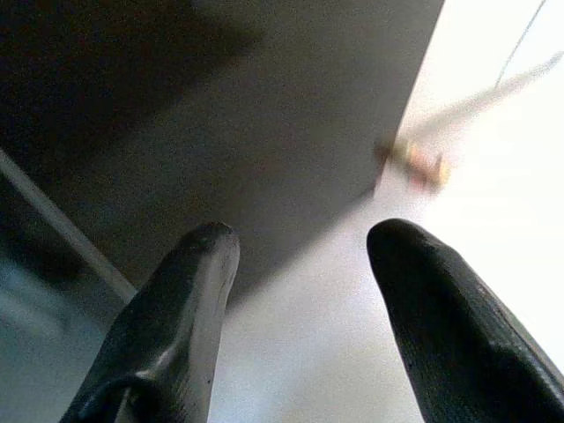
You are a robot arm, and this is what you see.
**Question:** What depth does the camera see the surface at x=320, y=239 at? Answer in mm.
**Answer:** approximately 843 mm

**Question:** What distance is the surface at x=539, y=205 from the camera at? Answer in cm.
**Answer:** approximately 86.1 cm

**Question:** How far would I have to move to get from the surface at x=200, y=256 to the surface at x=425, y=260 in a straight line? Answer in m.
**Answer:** approximately 0.049 m

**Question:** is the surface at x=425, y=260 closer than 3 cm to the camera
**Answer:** no

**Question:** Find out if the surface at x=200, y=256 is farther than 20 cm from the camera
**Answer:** no

